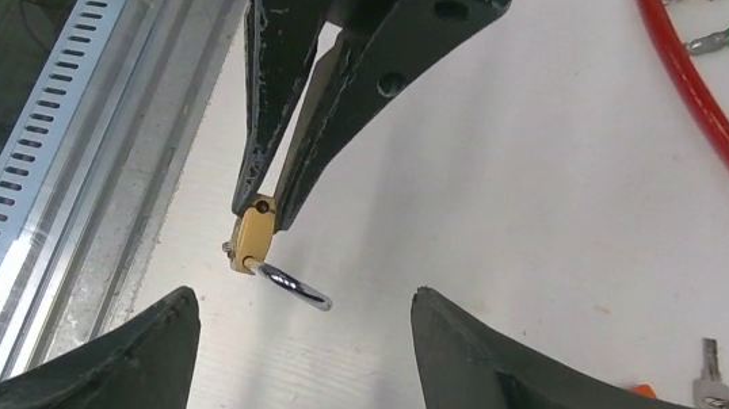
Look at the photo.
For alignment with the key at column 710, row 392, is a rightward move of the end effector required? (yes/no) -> yes
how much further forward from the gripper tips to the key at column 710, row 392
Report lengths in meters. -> 0.036m along the approach axis.
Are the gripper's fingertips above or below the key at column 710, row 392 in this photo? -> The gripper's fingertips appear above the key at column 710, row 392 in the photo.
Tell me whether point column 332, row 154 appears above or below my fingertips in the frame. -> In the frame, point column 332, row 154 is above the fingertips.
